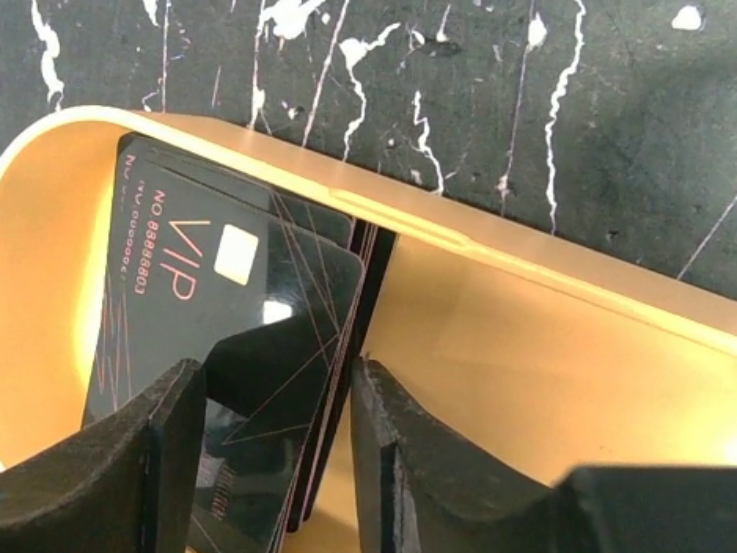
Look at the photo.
Depth comparison between the surface at 153,406 and the surface at 11,170: which is farther? Use a full sentence.
Depth comparison of the surface at 153,406 and the surface at 11,170: the farther is the surface at 11,170.

Depth comparison between the surface at 161,84 and the surface at 57,505: which is farther? Use a full sentence.
Depth comparison of the surface at 161,84 and the surface at 57,505: the farther is the surface at 161,84.

What's the camera depth reading for the surface at 458,428? Use a full sentence.
The distance between the lens and the surface at 458,428 is 15.6 cm.

